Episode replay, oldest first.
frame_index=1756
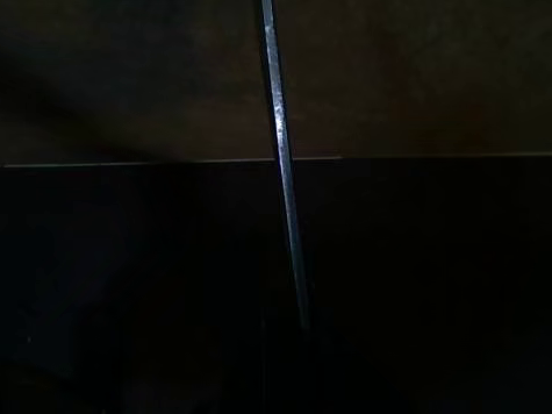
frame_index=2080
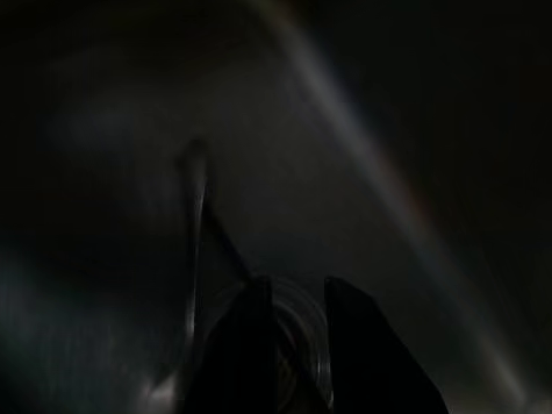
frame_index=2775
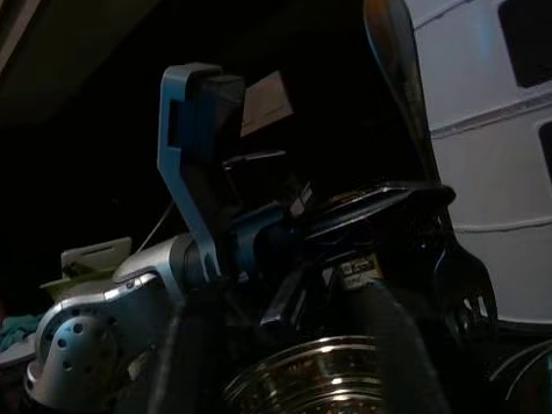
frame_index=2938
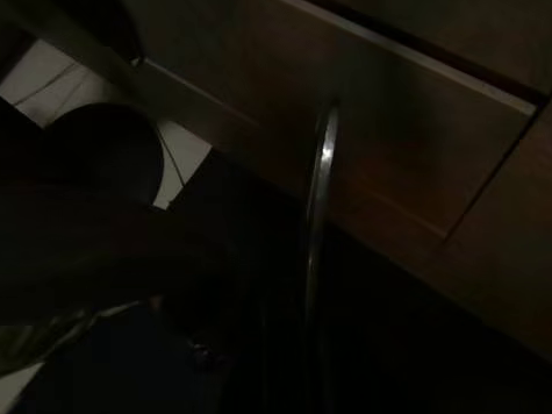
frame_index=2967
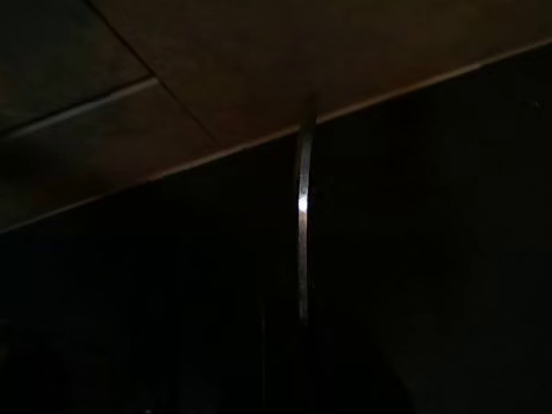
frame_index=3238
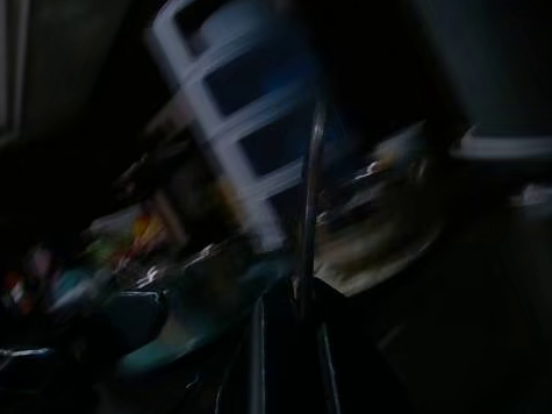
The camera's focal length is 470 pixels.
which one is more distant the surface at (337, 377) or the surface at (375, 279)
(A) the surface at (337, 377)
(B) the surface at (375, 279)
B
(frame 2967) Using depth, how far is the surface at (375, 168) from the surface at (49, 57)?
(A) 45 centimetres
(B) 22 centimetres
A
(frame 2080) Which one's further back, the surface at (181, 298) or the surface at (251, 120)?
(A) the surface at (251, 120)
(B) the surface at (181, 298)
A
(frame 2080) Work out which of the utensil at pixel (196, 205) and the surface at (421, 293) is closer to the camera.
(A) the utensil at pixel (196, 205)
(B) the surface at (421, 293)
A
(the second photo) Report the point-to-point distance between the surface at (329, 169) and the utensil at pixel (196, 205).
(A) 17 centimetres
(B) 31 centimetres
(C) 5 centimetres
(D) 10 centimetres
D
